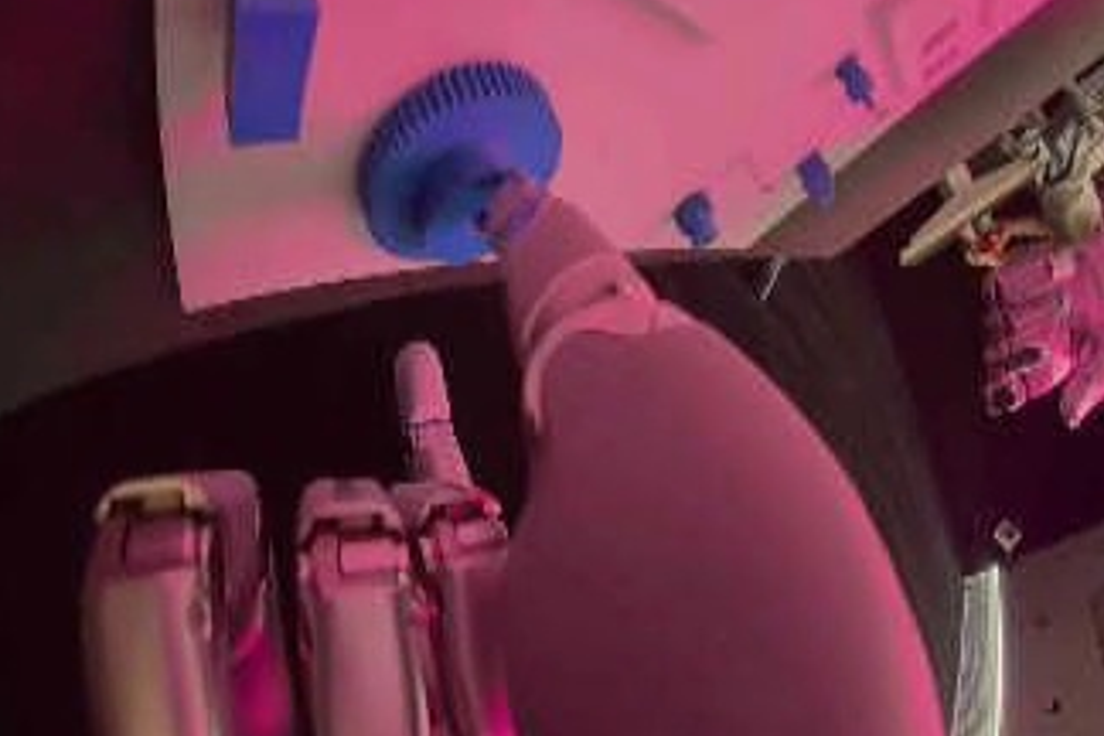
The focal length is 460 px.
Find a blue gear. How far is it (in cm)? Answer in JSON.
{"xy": [458, 158], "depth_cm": 10.6}
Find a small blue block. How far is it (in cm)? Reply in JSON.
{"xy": [270, 28], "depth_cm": 4.6}
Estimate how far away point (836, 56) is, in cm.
15.3
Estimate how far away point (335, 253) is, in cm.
13.4
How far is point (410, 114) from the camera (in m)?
0.096
